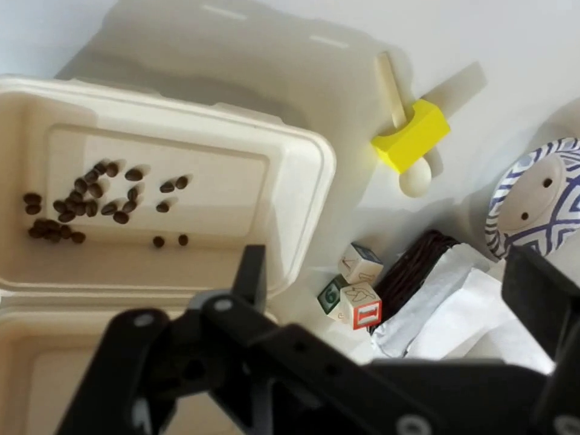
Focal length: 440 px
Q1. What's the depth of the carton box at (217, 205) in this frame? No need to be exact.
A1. It's about 381 millimetres away.

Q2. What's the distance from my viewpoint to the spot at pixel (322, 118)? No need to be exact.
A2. Looks like 378 millimetres.

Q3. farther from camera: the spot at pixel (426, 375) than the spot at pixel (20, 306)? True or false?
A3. false

